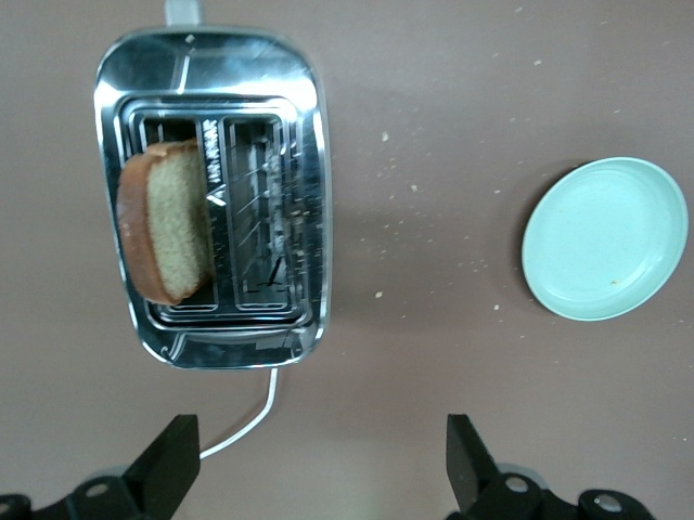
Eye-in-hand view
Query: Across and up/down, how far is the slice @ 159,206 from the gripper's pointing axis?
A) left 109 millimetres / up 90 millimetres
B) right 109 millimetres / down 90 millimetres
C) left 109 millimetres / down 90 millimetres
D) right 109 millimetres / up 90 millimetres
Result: A) left 109 millimetres / up 90 millimetres
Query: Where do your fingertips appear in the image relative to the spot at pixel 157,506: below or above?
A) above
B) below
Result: A) above
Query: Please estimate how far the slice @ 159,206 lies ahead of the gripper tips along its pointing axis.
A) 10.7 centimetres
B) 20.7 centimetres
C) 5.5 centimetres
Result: A) 10.7 centimetres
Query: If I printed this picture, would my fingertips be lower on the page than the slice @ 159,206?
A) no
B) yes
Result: B) yes
